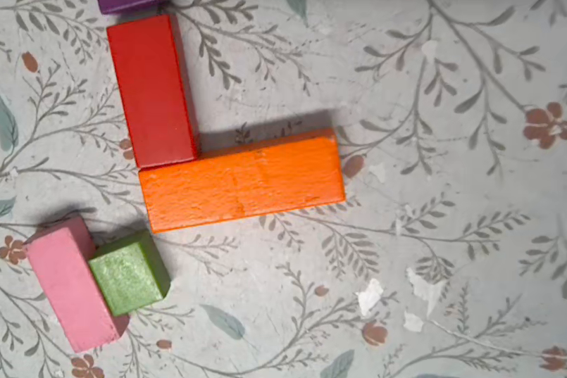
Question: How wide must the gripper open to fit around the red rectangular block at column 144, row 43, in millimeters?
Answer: 28 mm

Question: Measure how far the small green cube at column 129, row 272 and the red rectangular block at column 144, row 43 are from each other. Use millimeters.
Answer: 101 mm

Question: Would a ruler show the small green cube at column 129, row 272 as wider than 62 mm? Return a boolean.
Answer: false

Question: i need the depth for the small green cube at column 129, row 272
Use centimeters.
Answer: 22.8 cm

